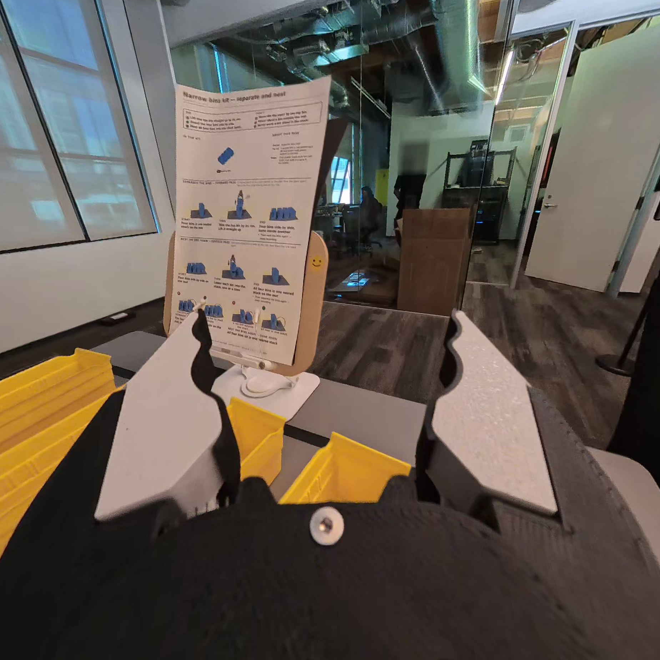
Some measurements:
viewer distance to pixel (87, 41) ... 8.0 ft
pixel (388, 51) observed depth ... 14.9 ft
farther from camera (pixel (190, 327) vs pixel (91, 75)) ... pixel (91, 75)
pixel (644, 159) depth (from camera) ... 8.9 ft
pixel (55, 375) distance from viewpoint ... 1.9 ft
